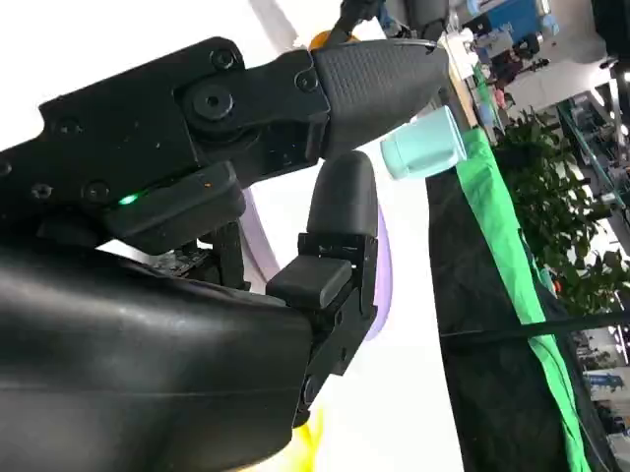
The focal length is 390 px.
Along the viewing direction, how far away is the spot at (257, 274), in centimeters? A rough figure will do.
approx. 23 centimeters
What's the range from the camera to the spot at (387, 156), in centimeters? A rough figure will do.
approx. 51 centimeters
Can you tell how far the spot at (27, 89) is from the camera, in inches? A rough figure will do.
approx. 6 inches
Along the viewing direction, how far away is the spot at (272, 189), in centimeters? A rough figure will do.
approx. 26 centimeters
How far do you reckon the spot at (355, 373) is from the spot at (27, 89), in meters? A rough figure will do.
approx. 0.27 meters
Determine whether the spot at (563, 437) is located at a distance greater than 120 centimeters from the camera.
no
